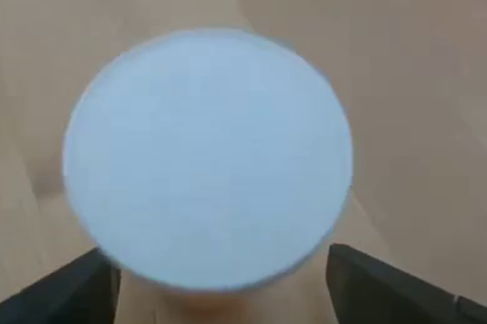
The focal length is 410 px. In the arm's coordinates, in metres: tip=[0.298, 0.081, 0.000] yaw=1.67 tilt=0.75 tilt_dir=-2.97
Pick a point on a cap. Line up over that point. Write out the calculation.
Cap: pixel (209, 157)
Spot straight below the gripper: (228, 268)
Gap right in the image ≈ -0.004 m
Gap up in the image ≈ 0.009 m
Image right, in the arm's axes = (cos(yaw), sin(yaw)) = (cos(1.67), sin(1.67)) = (-0.099, 0.995)
Image up, in the arm's axes = (-sin(yaw), cos(yaw)) = (-0.995, -0.099)
Move = gap right · image right + gap up · image up = -0.004 · (-0.099, 0.995) + 0.009 · (-0.995, -0.099) = (-0.009, -0.005) m
New position = tip + move = (0.298, 0.081) + (-0.009, -0.005) = (0.289, 0.076) m
Distance to move = √((-0.009)² + (-0.005)²) = 0.010 m
Lined up already (within 0.02 m)? 0.010 < 0.02, so yes
